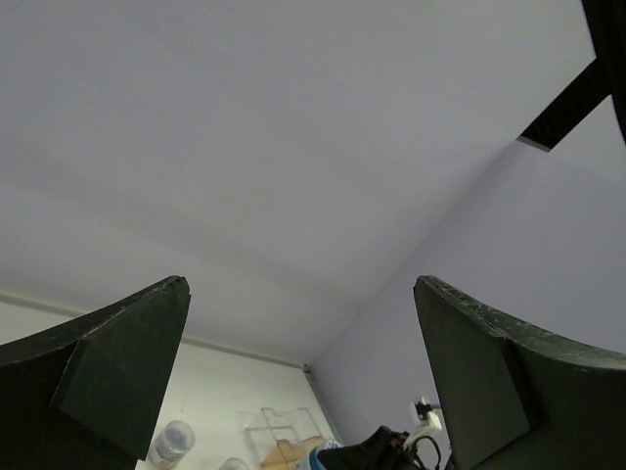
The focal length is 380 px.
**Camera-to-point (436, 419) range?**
52.6 centimeters

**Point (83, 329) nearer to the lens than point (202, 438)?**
yes

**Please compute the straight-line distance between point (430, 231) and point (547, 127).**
50.0 centimeters

